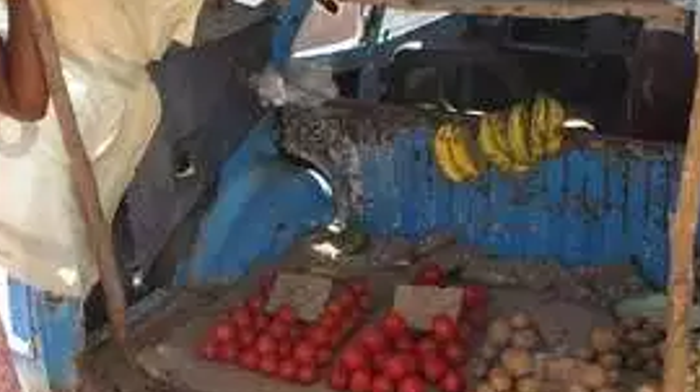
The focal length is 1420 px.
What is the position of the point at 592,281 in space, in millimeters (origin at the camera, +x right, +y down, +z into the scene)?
(763, 270, 4481)

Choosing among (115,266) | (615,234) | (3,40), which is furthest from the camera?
(615,234)

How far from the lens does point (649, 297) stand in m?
4.27

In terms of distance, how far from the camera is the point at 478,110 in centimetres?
516

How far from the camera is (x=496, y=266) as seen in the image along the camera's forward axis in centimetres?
463

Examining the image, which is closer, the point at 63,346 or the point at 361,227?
the point at 63,346

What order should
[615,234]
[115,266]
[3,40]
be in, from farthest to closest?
[615,234], [115,266], [3,40]

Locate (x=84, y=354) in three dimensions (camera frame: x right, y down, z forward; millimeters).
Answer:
(-701, 417, 3720)

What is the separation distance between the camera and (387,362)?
3788mm

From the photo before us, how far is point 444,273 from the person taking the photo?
14.9 ft

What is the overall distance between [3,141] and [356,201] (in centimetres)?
161

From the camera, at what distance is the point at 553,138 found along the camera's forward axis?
442 centimetres

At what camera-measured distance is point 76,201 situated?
3.55m

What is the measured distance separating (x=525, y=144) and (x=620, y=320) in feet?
2.05

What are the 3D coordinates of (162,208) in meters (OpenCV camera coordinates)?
(-0.55, 0.04, 4.11)

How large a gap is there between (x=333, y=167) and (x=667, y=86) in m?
1.13

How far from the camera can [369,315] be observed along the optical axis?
14.2 ft

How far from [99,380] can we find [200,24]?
3.45 ft

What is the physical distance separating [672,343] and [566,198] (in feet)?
5.75

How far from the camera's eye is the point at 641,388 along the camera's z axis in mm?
3612

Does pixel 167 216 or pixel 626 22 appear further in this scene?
pixel 626 22

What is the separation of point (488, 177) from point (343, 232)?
0.53 metres
